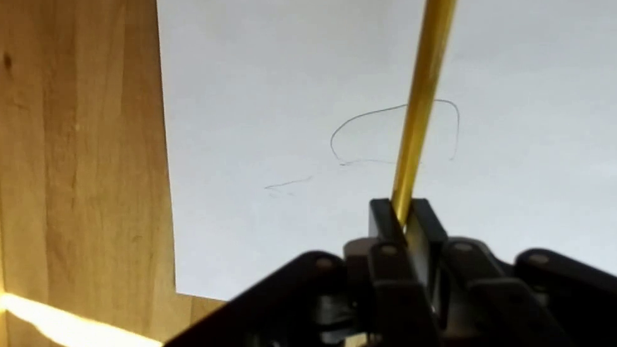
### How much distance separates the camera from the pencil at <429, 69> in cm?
12.9 cm

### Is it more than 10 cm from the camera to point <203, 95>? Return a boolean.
true

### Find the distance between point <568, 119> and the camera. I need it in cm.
23.5 cm

